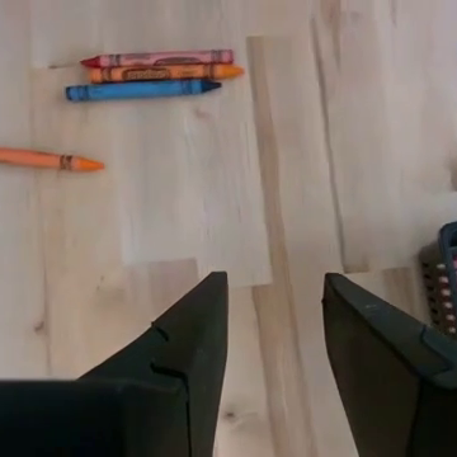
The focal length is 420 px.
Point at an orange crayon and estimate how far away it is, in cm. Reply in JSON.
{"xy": [23, 158], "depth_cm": 23.7}
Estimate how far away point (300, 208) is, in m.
0.254
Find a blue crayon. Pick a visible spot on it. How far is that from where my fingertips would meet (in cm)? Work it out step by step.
Where the fingertips would meet: at (284, 296), depth ≈ 10.9 cm
Blue crayon: at (118, 90), depth ≈ 24.3 cm
Ahead = object depth - fingertip depth = 24.3 - 10.9 = 13.4 cm
Right of the fingertips ≈ -8.4 cm
Down from the fingertips ≈ -9.8 cm
Total distance = √(ahead² + right² + down²) = √(13.4² + (-8.4)² + (-9.8)²) = 18.6 cm
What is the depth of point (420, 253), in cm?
25.7
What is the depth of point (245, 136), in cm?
25.5
